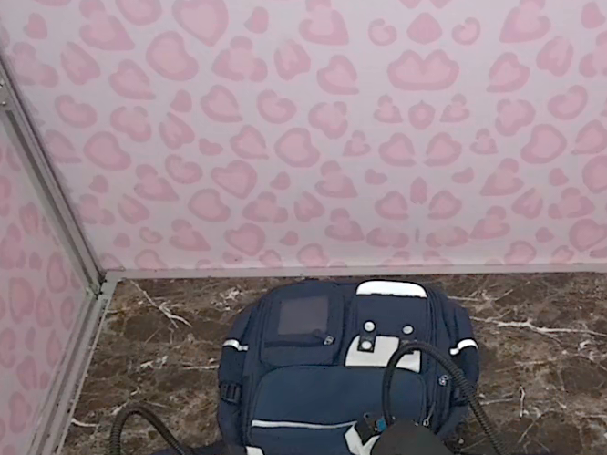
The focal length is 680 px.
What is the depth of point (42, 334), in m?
1.118
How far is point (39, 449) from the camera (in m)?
1.058
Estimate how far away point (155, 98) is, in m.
1.010
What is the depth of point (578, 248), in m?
1.248
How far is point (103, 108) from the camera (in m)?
1.023
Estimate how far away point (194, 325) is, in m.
1.161
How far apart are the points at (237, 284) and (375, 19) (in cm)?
51.5
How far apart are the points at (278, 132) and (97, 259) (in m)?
0.443
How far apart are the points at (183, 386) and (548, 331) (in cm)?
60.4
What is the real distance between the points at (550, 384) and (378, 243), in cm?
39.1
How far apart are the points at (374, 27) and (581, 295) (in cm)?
56.9
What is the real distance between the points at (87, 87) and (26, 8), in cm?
12.3
